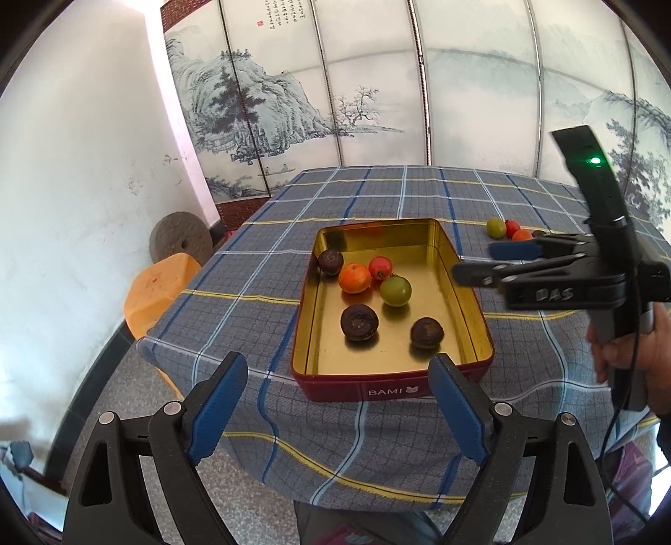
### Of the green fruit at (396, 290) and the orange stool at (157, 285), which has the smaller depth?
Between the green fruit at (396, 290) and the orange stool at (157, 285), the one closer to the camera is the green fruit.

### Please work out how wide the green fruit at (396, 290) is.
The green fruit at (396, 290) is approximately 37 mm in width.

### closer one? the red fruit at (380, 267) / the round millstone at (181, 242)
Of the two, the red fruit at (380, 267) and the round millstone at (181, 242), the one nearest the camera is the red fruit.

